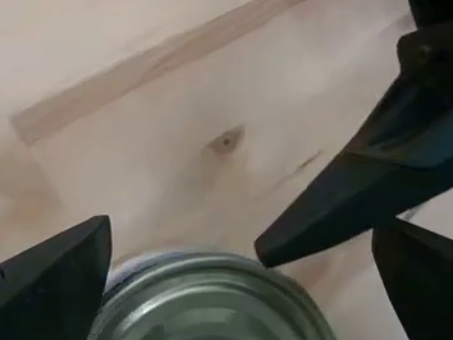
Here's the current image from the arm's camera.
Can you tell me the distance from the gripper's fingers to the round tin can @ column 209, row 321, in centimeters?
The gap is 3.1 centimeters.
